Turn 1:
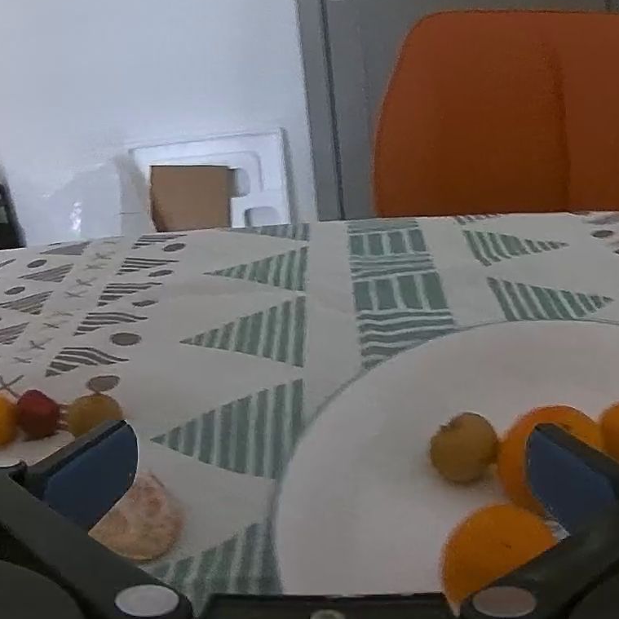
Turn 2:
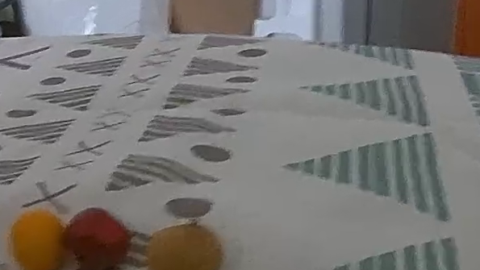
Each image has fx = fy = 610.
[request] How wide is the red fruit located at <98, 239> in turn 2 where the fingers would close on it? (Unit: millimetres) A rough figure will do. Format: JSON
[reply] {"value_mm": 23}
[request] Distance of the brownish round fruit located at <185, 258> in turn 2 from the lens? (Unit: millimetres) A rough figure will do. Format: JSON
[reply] {"value_mm": 209}
